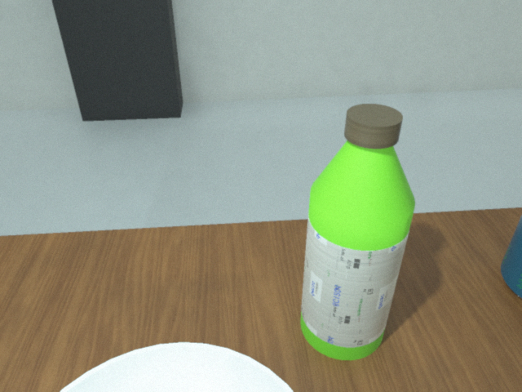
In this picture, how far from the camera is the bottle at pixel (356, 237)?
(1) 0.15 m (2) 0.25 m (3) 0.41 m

2

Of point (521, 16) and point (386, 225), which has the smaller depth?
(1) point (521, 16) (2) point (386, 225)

2

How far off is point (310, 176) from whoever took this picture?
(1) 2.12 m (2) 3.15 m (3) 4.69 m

1

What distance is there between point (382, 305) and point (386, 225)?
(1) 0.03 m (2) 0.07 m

2

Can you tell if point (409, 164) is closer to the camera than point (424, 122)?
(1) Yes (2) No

1

